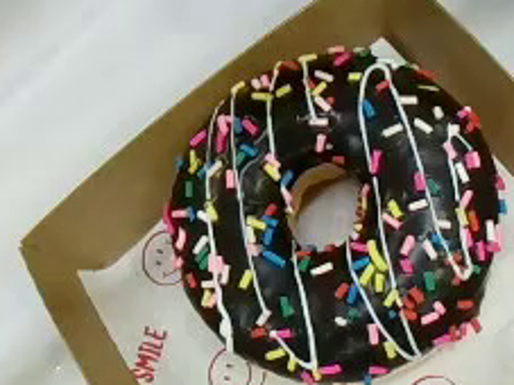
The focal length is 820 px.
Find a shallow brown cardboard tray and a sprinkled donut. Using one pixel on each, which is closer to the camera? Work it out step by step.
Shallow brown cardboard tray: at (96, 225), depth ≈ 24.6 cm
Sprinkled donut: at (343, 311), depth ≈ 21.0 cm
Comparison: 21.0 < 24.6
Closer to the camera: sprinkled donut
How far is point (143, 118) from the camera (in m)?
0.272
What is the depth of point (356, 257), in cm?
21.1
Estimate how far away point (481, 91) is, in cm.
23.3
